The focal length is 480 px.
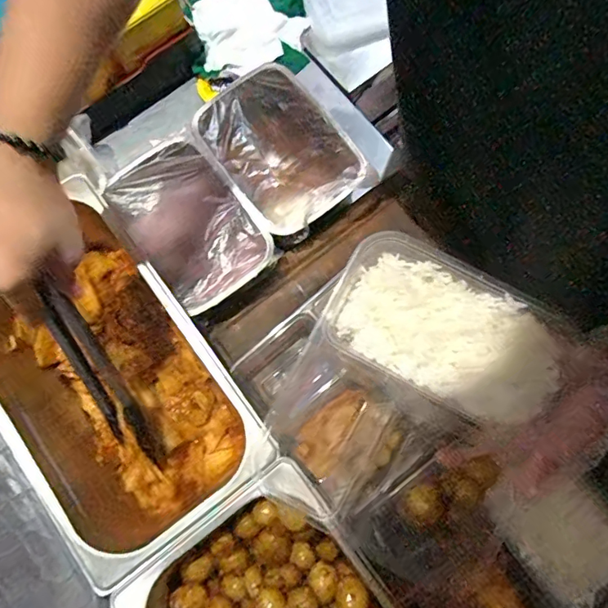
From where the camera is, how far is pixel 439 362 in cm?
36.0

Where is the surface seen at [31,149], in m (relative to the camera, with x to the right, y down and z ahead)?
(-0.165, -0.094, 0.290)

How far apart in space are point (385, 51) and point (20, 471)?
0.611 meters

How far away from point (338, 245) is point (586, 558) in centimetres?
37.5

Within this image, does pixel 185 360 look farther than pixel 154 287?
Yes

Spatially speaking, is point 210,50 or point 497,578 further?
point 210,50

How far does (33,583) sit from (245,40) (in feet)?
2.028

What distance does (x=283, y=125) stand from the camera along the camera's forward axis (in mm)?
536

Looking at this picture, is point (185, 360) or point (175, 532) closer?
point (175, 532)

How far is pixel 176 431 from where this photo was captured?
48.2 cm

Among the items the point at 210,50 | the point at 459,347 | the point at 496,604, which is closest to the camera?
the point at 459,347

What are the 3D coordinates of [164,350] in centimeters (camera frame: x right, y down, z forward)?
(-14.8, 5.0, 50.8)

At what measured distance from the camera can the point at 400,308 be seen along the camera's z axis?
1.185ft

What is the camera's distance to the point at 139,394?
0.504 m

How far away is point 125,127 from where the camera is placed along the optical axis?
0.615 m

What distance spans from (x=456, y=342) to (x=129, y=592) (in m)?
0.309

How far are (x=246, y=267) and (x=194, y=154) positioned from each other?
0.142 m

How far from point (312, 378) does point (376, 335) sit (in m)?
0.147

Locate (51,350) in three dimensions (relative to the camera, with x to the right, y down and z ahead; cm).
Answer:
(-26.9, 5.0, 50.9)

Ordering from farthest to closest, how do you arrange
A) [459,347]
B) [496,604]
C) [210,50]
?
1. [210,50]
2. [496,604]
3. [459,347]

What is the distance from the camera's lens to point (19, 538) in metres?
0.327

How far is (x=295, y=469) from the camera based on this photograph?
386 millimetres

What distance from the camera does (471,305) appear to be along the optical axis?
0.360m
